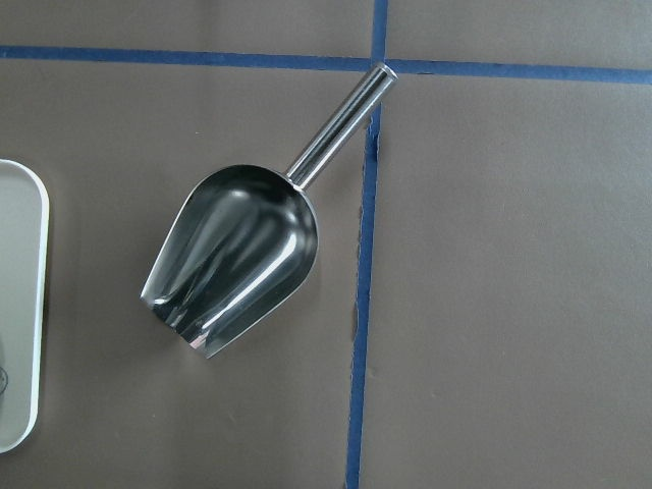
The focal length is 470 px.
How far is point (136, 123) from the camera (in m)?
0.372
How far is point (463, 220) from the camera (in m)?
0.363
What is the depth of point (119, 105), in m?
0.372
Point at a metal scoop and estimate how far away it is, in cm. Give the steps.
Pixel: (238, 250)
Endpoints: (169, 324), (393, 72)
Span in pixels = √((393 − 169)² + (324 − 72)²) = 337 px
Real span ≈ 24.1 cm
Depth = focal length × real span / span in pixels = 470 × 24.1 / 337 = 33.6 cm
